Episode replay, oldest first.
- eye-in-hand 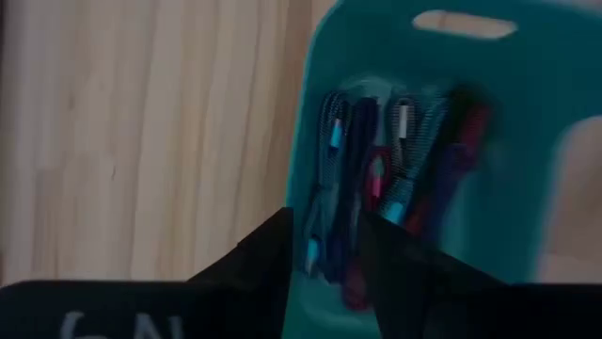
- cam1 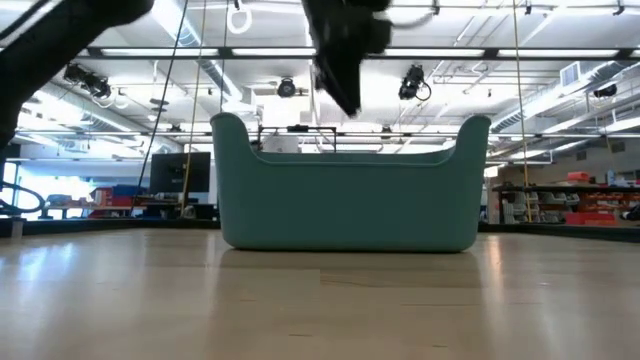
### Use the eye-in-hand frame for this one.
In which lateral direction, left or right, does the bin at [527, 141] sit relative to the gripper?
right

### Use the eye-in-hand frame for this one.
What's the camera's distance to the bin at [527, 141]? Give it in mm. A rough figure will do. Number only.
237

